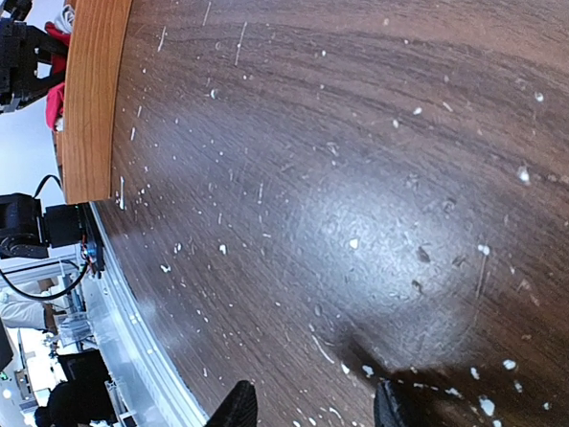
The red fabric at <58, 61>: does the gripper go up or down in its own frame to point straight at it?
Go up.
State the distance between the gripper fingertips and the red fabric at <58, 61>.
Around 343 mm, I'd say.
